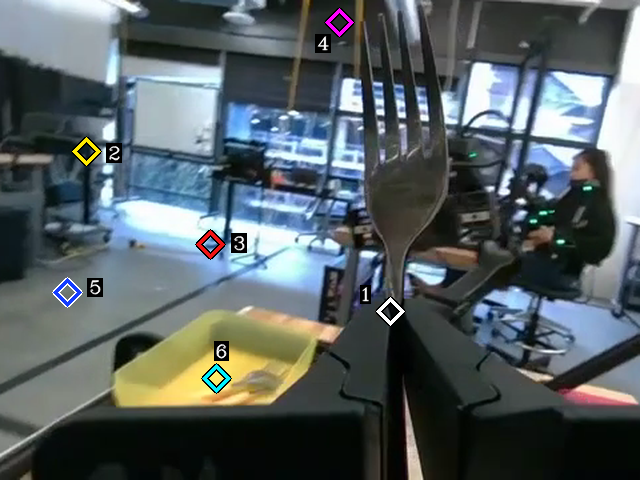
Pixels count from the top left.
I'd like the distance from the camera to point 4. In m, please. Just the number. 4.45
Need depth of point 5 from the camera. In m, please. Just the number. 2.99
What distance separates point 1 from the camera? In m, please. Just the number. 0.10
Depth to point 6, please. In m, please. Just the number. 0.64
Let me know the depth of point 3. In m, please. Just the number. 4.52
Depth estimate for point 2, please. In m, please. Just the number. 4.00
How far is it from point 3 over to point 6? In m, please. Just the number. 4.00
